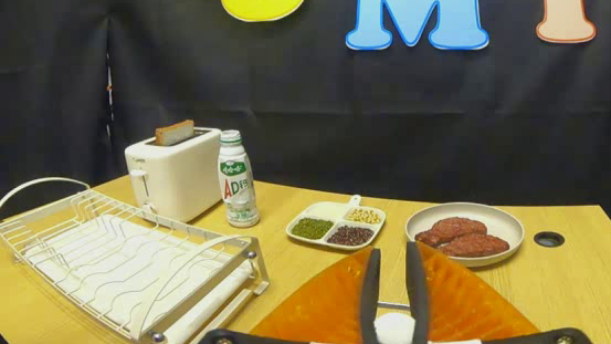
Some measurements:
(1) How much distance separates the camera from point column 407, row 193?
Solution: 89.8 centimeters
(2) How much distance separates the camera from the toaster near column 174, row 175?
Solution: 62.0 centimeters
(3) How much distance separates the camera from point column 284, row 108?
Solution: 92.0 centimeters
